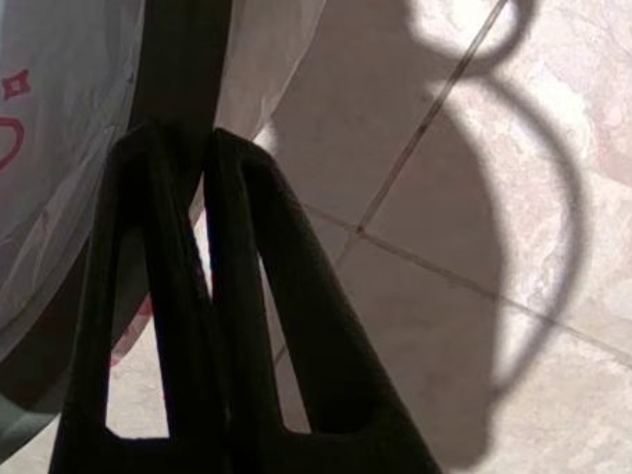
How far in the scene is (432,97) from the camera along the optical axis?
0.392 meters

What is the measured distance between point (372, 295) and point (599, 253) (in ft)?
0.327

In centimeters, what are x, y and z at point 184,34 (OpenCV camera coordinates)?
(-1.9, -3.0, 12.9)

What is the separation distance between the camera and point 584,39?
0.380 metres

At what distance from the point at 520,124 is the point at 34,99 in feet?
0.878

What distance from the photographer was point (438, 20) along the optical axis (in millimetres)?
375

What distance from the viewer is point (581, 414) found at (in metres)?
0.479

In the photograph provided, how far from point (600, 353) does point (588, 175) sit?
0.313 ft

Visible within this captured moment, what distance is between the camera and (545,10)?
37.4 cm

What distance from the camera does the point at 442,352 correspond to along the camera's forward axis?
0.461 meters

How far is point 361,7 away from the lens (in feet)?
1.216

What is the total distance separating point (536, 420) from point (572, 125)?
15.9 cm

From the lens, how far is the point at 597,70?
0.387 metres

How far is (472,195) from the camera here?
0.416 metres

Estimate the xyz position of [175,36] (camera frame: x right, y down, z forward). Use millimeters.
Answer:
(-21, -29, 129)

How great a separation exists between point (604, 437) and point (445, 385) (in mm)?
83

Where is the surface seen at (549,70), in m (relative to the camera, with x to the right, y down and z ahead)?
(0.091, -0.068, 0.386)
